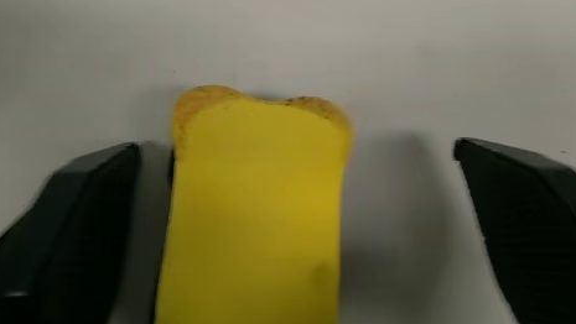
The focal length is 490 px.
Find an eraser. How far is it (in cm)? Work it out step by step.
Location: (250, 254)
Edges: (164, 249), (340, 258)
Size in pixels = √((340 - 164)² + (258 - 249)²) = 176 px
True size ≈ 3.2 cm
Distance from the camera = focal length × true size / size in pixels = 490 × 3.2 / 176 = 8.9 cm
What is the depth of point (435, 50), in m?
0.122
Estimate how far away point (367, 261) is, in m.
0.099
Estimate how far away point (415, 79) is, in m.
0.117
